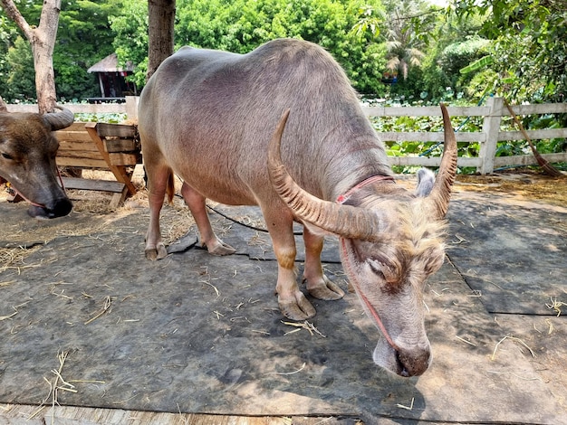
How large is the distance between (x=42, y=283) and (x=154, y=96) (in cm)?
215

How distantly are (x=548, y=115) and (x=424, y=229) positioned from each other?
9.08 m

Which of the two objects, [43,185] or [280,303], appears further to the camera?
[43,185]

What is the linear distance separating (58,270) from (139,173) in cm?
493

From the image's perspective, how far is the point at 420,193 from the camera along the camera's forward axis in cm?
225

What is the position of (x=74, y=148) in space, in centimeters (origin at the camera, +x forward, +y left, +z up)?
(604, 334, 102)

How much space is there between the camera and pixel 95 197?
645cm

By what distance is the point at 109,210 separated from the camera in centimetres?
593

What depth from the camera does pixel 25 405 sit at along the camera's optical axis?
7.09ft

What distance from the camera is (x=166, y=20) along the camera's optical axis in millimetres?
5793

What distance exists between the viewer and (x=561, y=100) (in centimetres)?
830

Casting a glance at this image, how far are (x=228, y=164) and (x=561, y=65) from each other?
317 inches

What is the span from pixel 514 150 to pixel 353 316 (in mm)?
7679

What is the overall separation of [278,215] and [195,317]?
1066 millimetres

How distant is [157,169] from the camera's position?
4.23 meters

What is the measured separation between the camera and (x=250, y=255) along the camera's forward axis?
4.12 metres

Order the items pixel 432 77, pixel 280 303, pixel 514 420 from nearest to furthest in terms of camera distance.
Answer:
pixel 514 420 < pixel 280 303 < pixel 432 77

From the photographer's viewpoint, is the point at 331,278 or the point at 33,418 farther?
the point at 331,278

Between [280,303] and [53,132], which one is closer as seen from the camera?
[280,303]

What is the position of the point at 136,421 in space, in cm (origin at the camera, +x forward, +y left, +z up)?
(204, 79, -113)

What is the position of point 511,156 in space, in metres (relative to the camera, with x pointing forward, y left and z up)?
(7.89, -4.76, 1.16)

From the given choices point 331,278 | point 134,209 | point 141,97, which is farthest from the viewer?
point 134,209

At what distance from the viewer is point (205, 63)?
370cm
